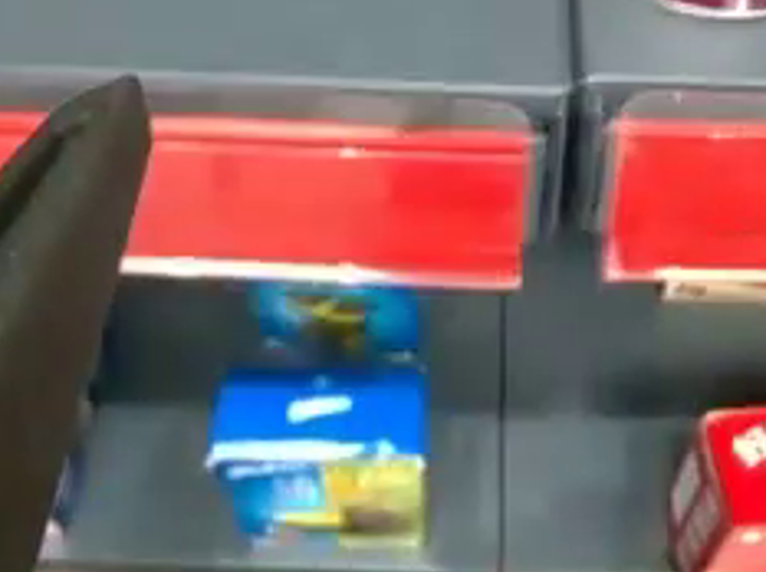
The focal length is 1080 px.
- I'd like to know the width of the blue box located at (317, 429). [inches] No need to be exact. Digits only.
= 4
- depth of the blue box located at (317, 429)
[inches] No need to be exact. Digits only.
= 19
